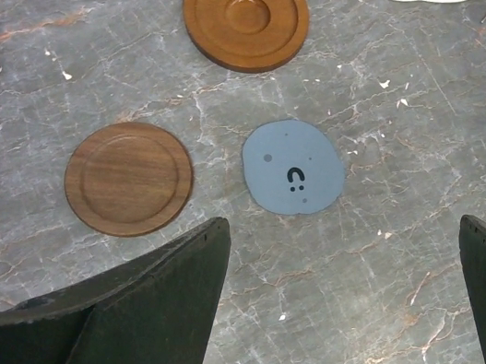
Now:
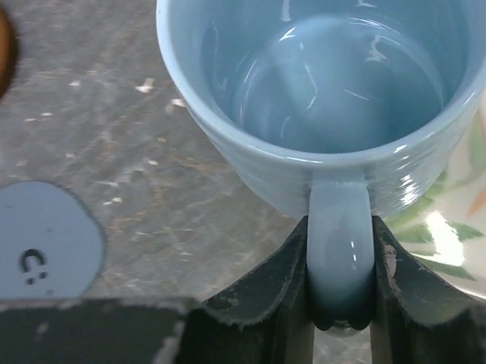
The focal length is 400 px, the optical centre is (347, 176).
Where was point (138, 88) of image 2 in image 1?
[380, 83]
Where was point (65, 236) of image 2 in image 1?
[319, 165]
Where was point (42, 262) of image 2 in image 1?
[302, 178]
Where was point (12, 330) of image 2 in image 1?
on the gripper
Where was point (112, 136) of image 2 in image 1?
[359, 109]
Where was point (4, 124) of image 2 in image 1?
[288, 77]
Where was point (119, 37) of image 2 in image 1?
[372, 46]
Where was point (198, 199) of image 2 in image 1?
[408, 168]
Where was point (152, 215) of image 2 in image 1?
[377, 169]
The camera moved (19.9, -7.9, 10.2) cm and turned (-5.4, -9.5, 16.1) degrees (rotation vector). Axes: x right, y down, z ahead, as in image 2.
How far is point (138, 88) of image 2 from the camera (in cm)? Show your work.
Match in image 1: (380, 83)
Lens distortion: small
With the camera's turn undone = (380, 83) rotated by (5.4, 9.5, -16.1) degrees = (415, 25)
Shift in x = 415 - 138 = 277 px
Pixels from centre = 415 - 347 = 68 px
Depth = (focal length * move right - pixels from centre * move ahead) / shift = (400 * 19.9 - 68 * 10.2) / 277 = (7960 - 693.6) / 277 = 7266.4 / 277 = 26.2 cm
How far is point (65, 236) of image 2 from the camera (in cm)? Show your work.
Match in image 1: (319, 165)
Lens distortion: small
With the camera's turn undone = (319, 165) rotated by (5.4, 9.5, -16.1) degrees = (377, 126)
Shift in x = 377 - 65 = 312 px
Pixels from centre = 377 - 347 = 30 px
Depth = (focal length * move right - pixels from centre * move ahead) / shift = (400 * 19.9 - 30 * 10.2) / 312 = (7960 - 306) / 312 = 7654 / 312 = 24.5 cm
